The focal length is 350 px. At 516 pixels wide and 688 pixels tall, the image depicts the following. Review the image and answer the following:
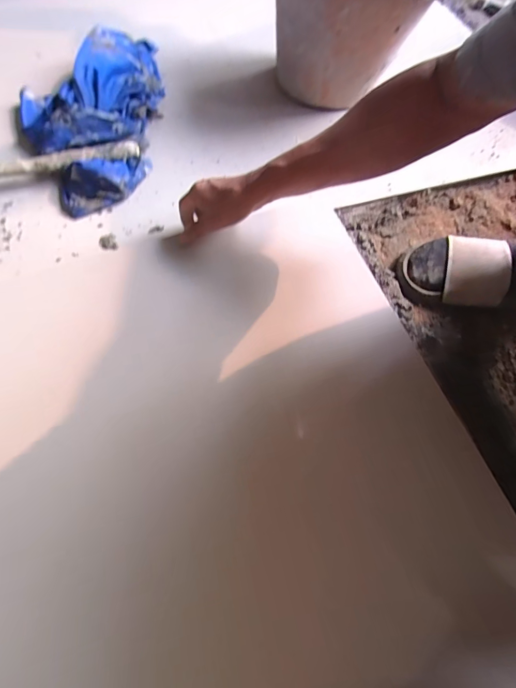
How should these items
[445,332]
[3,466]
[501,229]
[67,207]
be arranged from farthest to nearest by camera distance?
[501,229]
[445,332]
[67,207]
[3,466]

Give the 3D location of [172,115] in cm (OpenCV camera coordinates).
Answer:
(-16.1, -41.9, 58.2)

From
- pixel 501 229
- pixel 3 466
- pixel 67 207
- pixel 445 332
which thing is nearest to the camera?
pixel 3 466

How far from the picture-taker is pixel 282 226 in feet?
1.60

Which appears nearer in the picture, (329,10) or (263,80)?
(329,10)

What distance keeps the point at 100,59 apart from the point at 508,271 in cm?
70.1

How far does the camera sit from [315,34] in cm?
52.8

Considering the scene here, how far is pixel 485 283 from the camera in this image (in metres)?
0.53

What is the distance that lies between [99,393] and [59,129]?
0.41 metres

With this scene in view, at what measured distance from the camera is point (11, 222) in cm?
45.0

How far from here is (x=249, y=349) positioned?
0.42 metres

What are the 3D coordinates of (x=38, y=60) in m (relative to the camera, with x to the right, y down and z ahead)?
(-0.447, -0.576, 0.601)

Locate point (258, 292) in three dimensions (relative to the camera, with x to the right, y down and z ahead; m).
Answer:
(-0.006, -0.070, 0.446)

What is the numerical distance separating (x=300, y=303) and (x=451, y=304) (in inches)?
9.52

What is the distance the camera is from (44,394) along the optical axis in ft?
1.22

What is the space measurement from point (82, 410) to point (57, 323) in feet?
0.38

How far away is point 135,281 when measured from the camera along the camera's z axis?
0.44 m

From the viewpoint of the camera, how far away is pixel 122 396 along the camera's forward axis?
1.313 ft

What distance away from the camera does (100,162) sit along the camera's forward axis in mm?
471

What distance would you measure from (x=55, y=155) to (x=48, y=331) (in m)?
0.29

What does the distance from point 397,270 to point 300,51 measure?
408mm

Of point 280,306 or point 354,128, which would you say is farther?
point 280,306
